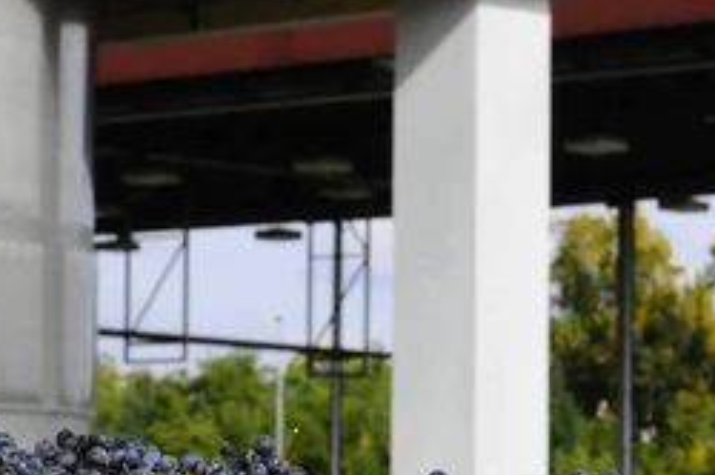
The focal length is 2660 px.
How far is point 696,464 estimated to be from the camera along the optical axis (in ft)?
124

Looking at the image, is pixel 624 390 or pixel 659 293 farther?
pixel 659 293

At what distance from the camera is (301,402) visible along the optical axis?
49.3 m

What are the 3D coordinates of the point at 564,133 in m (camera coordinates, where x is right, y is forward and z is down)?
(1.67, 21.46, -0.84)

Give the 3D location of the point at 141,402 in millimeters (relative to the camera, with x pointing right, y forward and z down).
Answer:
(-4073, 50350, 3106)

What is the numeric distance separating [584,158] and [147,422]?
90.0ft

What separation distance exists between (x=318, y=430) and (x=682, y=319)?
23.5ft

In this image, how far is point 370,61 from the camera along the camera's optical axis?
58.7 feet

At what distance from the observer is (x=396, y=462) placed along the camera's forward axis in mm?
12776

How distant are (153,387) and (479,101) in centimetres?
3897

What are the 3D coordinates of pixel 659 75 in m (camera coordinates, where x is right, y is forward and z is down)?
(2.09, 18.43, -1.12)

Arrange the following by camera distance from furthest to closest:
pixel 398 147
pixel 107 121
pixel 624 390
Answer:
pixel 624 390 → pixel 107 121 → pixel 398 147

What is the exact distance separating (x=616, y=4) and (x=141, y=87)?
17.7 ft

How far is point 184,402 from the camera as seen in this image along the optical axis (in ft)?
166

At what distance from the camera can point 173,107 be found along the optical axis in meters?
20.3

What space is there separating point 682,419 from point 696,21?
2764 cm

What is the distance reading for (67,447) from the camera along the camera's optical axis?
12.6 ft

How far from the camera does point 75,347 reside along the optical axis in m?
11.8

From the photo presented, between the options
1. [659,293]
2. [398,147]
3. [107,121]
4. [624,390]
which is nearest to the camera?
[398,147]

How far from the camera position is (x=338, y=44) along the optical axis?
684 inches

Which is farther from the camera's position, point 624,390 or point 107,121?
point 624,390

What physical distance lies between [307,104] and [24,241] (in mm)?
8979
